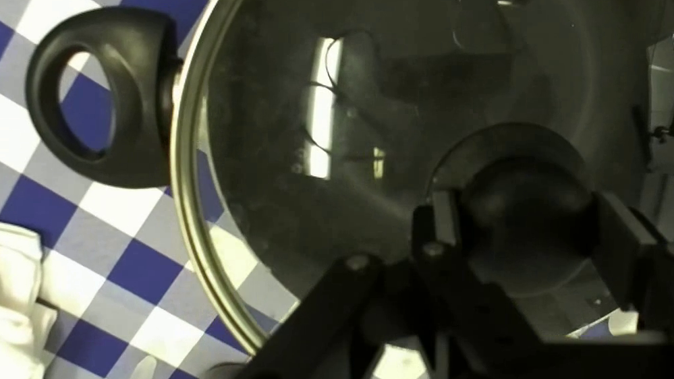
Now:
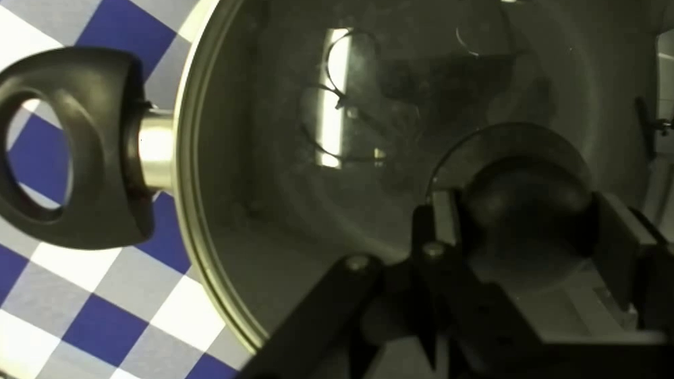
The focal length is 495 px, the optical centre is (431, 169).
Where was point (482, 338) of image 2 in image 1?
on the gripper
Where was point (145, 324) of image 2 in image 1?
[180, 267]
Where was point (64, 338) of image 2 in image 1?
[109, 277]
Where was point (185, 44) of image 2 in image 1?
hidden
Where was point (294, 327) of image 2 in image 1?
on the gripper
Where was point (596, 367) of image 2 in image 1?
on the gripper
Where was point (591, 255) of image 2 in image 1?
on the gripper
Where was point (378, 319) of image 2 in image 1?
on the gripper
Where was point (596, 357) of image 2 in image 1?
on the gripper
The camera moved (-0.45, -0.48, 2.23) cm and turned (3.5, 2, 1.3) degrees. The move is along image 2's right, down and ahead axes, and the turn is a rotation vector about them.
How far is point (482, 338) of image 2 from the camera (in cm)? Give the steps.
Same point in image 1: it moves with the camera, so can't triangulate
Depth by eye ≈ 8.9 cm
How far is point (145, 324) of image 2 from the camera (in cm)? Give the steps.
Same point in image 1: (180, 267)
Lens distortion: small
With the camera's turn undone = (180, 267) rotated by (-3.5, -2, -1.3) degrees = (157, 307)
Disparity in y = 307 - 324 = -17 px
Pixels from centre = 307 - 169 = 138 px
Depth = (focal length × move down - pixels from centre × move ahead) / disparity = (495 × (-0.48) - 138 × 2.23) / (-17) = (-237.6 - 307.74) / (-17) = -545.34 / (-17) = 32.1 cm
